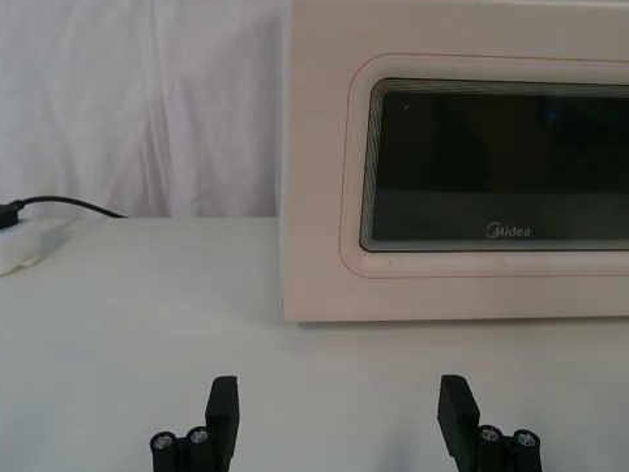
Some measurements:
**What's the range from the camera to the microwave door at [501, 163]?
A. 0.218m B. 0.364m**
B

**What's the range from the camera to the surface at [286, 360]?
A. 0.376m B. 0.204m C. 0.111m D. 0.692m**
A

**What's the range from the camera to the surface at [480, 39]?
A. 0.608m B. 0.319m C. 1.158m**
B

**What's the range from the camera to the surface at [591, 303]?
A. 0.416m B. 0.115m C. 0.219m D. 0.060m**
A

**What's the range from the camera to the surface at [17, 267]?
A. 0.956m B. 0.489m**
B

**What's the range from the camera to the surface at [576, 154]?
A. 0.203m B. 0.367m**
B

